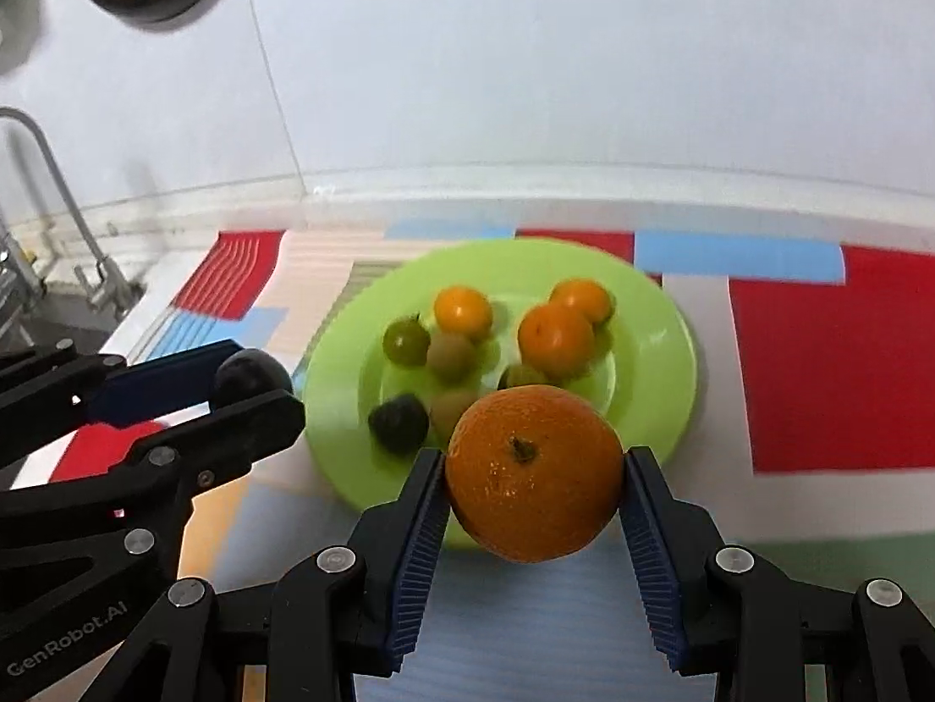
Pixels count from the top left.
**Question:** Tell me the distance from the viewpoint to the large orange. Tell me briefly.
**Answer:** Relative to the camera, the large orange sits at a depth of 10.0 cm.

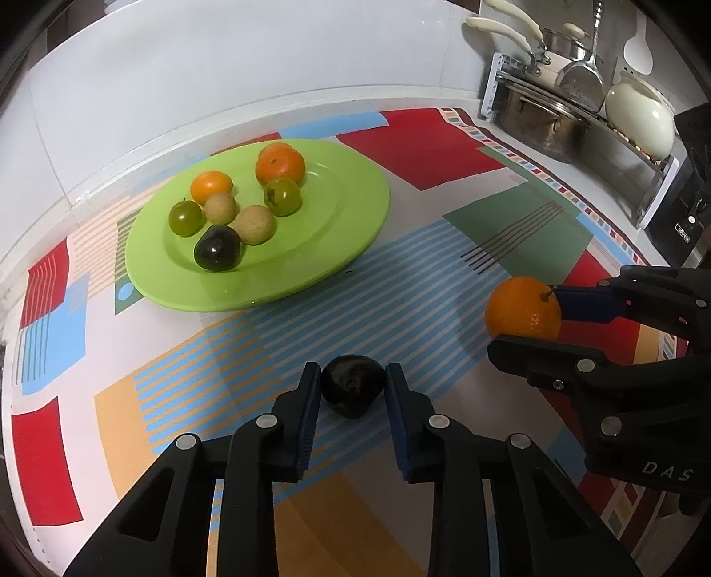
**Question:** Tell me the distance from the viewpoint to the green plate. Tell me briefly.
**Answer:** Relative to the camera, the green plate sits at a depth of 16.8 cm.

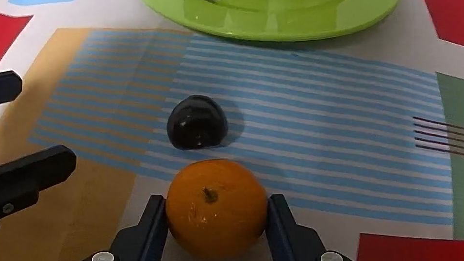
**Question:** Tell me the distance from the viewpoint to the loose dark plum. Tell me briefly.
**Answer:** Relative to the camera, the loose dark plum sits at a depth of 13.3 cm.

